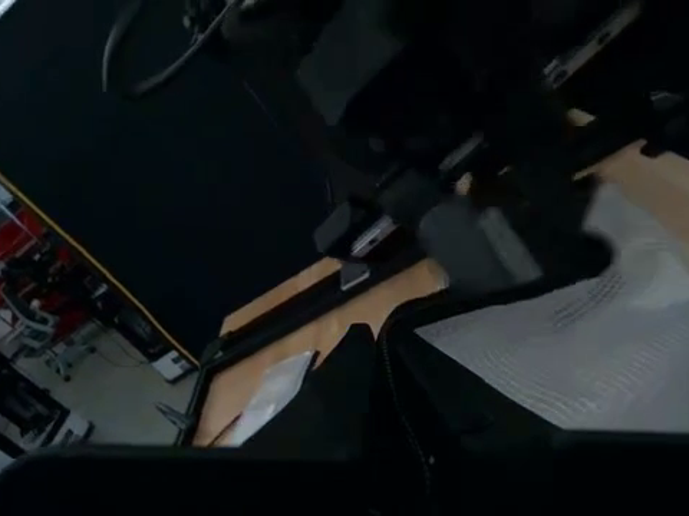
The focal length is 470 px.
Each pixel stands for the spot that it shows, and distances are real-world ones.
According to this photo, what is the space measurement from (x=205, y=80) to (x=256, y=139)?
0.203 meters

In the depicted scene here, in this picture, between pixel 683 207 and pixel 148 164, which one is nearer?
pixel 683 207

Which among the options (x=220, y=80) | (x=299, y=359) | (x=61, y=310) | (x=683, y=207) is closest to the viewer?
(x=683, y=207)

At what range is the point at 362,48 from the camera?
0.188 meters

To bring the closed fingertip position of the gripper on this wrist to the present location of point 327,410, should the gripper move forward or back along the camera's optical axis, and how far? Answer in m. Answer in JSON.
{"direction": "back", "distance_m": 0.046}

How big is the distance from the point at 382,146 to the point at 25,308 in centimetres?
516.2

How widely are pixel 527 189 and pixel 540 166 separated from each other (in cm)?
1.6

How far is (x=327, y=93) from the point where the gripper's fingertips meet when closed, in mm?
124

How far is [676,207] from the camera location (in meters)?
0.479

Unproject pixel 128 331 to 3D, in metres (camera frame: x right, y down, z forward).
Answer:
(-1.428, 0.489, 2.996)

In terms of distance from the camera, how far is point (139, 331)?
9.822ft

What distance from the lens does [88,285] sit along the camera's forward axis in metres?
2.807

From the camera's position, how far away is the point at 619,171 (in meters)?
0.578

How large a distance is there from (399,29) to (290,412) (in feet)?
0.540

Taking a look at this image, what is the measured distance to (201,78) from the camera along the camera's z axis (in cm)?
124.3

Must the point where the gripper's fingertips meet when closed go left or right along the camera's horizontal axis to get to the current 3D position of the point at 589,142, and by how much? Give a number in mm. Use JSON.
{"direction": "right", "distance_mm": 325}

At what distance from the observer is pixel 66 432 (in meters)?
3.212

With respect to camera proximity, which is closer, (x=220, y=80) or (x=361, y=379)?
(x=361, y=379)

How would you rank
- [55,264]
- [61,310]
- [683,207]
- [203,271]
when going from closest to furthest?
1. [683,207]
2. [203,271]
3. [55,264]
4. [61,310]

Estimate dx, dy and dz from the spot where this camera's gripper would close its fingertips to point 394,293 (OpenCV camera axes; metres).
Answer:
(0.064, 0.030, 0.553)

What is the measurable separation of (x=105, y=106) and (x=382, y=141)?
1.334 metres

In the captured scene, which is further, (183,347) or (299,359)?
(183,347)

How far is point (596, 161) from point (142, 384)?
11.644 feet

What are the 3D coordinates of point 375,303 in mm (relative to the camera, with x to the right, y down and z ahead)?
(43, 65, 671)

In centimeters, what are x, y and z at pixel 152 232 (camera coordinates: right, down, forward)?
(-61.3, -8.0, 145.8)

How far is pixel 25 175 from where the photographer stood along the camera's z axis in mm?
1375

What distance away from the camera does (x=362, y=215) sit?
25.3 centimetres
